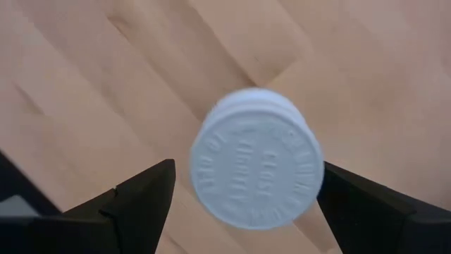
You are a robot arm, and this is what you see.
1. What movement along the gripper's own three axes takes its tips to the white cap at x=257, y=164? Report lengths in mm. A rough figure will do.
1 mm to the right, 16 mm up, 26 mm back
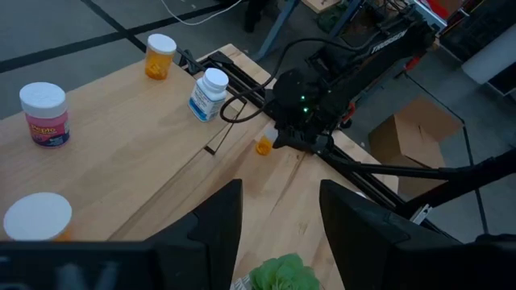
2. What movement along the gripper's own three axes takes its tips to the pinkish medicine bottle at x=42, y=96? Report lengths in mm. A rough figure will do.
242 mm to the left, 13 mm up, 179 mm forward
